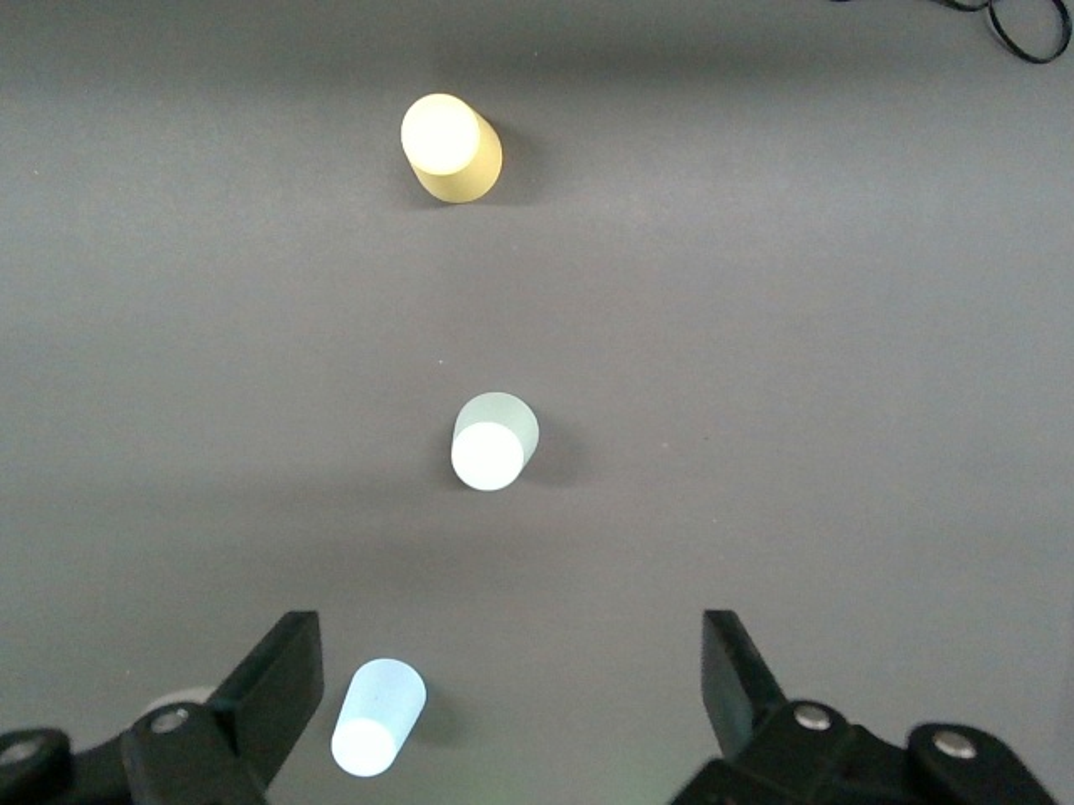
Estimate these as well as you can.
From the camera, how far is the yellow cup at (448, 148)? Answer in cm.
46.7 centimetres.

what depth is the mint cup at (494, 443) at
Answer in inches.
19.9 inches.

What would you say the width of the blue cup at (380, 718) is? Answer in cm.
6.8 centimetres.

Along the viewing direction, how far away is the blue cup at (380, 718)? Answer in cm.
56.8 centimetres.

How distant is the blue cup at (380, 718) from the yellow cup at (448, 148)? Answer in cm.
47.8 centimetres.

